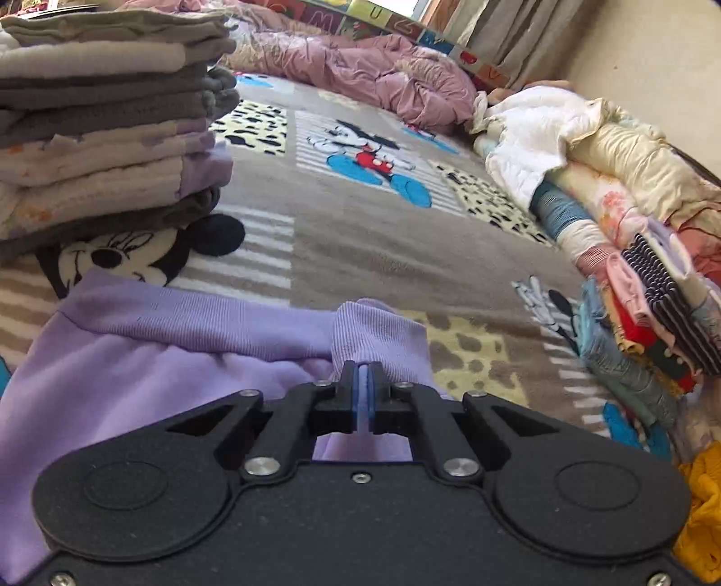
Query: What's the depth to the spot at pixel 344,114 (cm)?
Result: 78.5 centimeters
Query: Work out how far the spot at pixel 294,68 is from the camera's viewpoint. Answer in cm.
Result: 91.7 centimeters
Query: closer one? the spot at pixel 413,363 / the spot at pixel 442,23
Result: The spot at pixel 413,363
Query: At what distance from the camera does the spot at pixel 198,155 appear (cm)?
Result: 23.2 centimeters
Query: Estimate the distance between the camera and the spot at pixel 419,95. Answer in cm.
Result: 104.4 centimeters
Query: What's the spatial distance between the spot at pixel 419,95 and the spot at pixel 344,114 (cm)?
Result: 43.3 centimeters
